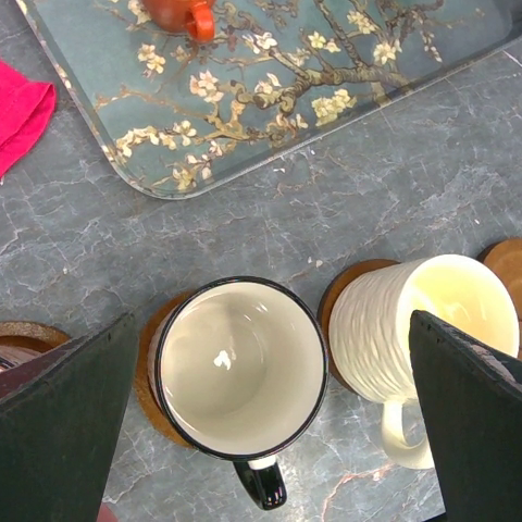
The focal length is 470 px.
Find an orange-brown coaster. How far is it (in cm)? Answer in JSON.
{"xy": [342, 280], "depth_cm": 36.0}
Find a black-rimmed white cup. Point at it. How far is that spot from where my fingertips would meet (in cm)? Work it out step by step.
Where the fingertips would meet: at (270, 321), depth ≈ 14.9 cm
Black-rimmed white cup: at (236, 353), depth ≈ 32.5 cm
Forward = object depth - fingertip depth = 32.5 - 14.9 = 17.6 cm
Right of the fingertips ≈ -2.6 cm
Down from the fingertips ≈ 4.5 cm
Straight-line distance = sqrt(forward^2 + right^2 + down^2) = sqrt(17.6^2 + (-2.6)^2 + 4.5^2) = 18.4 cm
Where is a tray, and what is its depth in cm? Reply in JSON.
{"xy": [197, 109], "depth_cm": 35.2}
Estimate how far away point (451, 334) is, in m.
0.117
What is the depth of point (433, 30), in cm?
43.9
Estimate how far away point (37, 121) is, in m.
0.314
